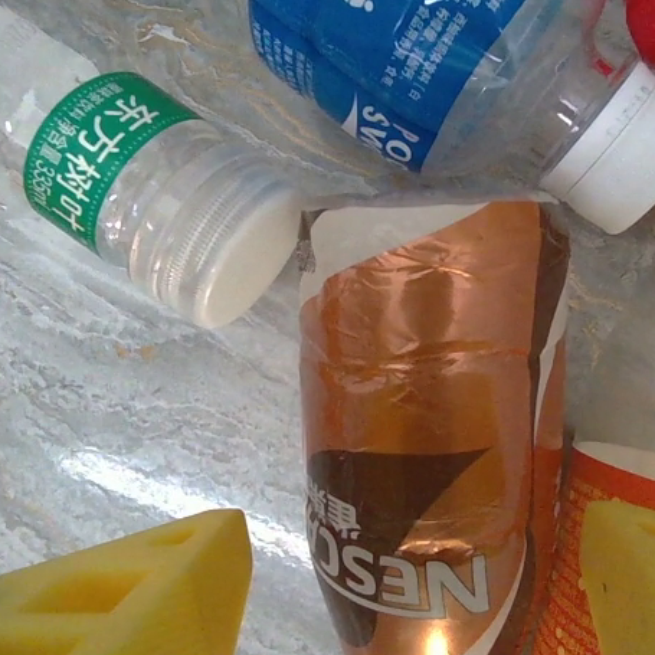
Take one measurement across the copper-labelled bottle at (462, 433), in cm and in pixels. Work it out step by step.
Physical span ~ 5.1 cm
Edge pixels: (303, 433), (562, 433)
Span in pixels = 562 - 303 = 259 px
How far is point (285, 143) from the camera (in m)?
0.16
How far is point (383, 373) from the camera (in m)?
0.10
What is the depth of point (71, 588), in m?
0.07
